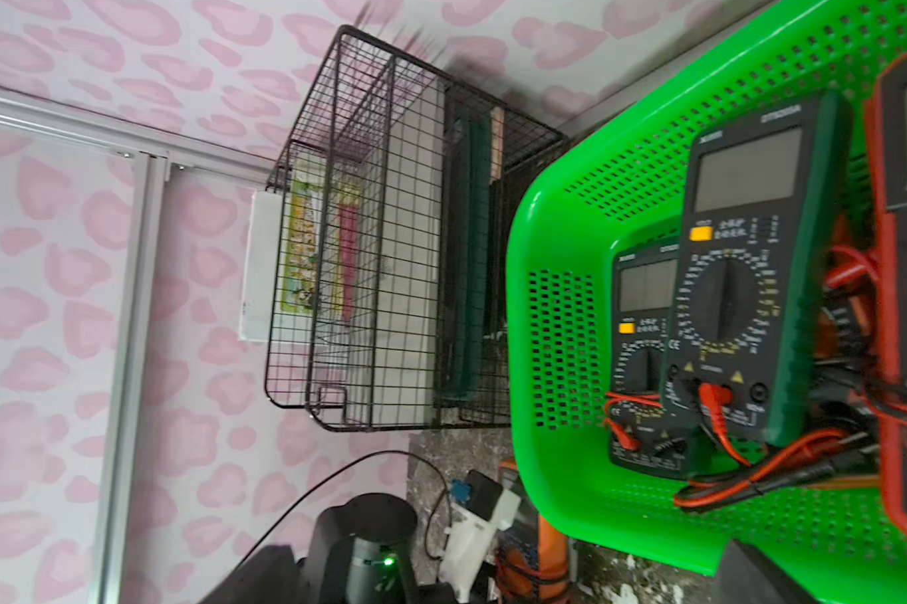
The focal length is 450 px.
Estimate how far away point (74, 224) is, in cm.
56.6
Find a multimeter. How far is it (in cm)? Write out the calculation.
Pixel: (769, 161)
Endpoints: (682, 248), (822, 271)
Size in pixels = √((822 − 682)² + (271 − 248)²) = 142 px
True size ≈ 7.5 cm
Distance from the camera = focal length × true size / size in pixels = 450 × 7.5 / 142 = 23.8 cm
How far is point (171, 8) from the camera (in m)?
0.39
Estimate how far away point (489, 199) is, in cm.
45.3
